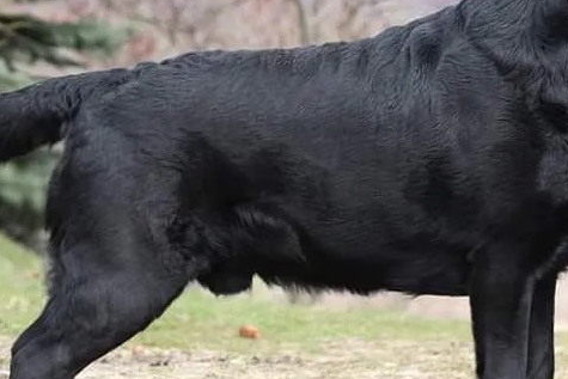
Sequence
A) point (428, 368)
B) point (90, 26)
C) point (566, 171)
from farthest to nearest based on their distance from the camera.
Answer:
point (90, 26), point (428, 368), point (566, 171)

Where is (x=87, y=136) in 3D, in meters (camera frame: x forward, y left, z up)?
(5.49, 0.74, 0.20)

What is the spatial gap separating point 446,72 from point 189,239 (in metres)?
1.15

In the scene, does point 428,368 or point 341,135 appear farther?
point 428,368

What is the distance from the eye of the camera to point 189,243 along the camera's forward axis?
5.41 metres

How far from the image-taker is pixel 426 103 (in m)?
5.38

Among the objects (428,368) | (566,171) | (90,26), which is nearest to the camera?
(566,171)

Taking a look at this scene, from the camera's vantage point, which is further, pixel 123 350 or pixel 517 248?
pixel 123 350

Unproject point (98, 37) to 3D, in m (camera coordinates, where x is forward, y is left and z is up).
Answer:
(17.32, 2.22, 1.82)

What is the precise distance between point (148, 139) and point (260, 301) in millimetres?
8936

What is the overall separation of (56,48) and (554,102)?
13.0 meters

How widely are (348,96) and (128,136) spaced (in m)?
0.84

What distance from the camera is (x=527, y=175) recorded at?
5203mm

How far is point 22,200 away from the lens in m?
16.8

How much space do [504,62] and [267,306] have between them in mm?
7683

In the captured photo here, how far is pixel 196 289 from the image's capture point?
1452cm

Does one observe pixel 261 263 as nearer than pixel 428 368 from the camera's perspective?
Yes

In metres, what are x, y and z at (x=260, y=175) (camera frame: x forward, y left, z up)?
(5.42, 0.09, 0.05)

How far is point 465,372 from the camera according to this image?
7785 millimetres

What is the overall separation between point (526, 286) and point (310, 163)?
3.04 ft

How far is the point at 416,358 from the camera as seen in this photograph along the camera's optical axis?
8.49m

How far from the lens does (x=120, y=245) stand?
5.35 meters

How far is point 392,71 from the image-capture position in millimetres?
5496
